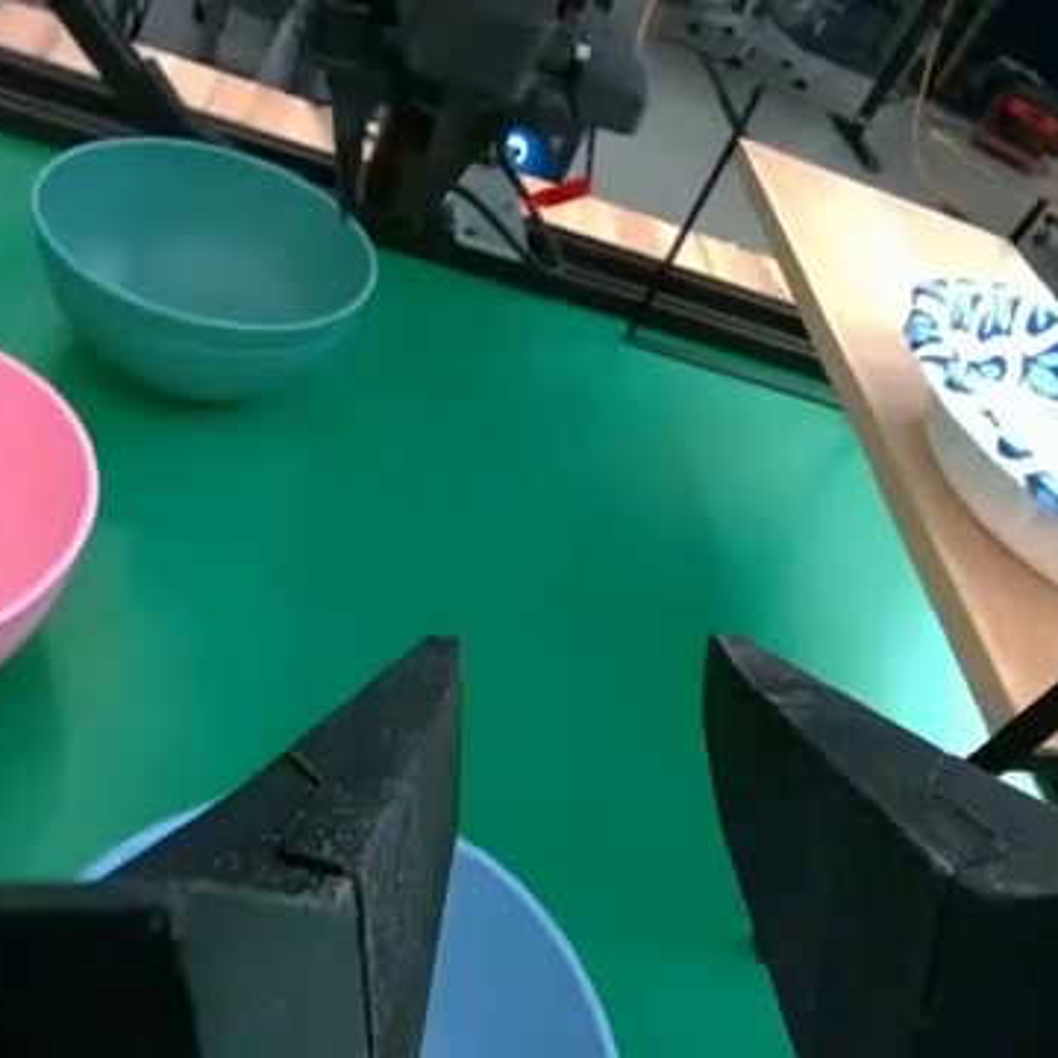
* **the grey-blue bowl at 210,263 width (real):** 15 centimetres
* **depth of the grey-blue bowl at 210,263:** 52 centimetres
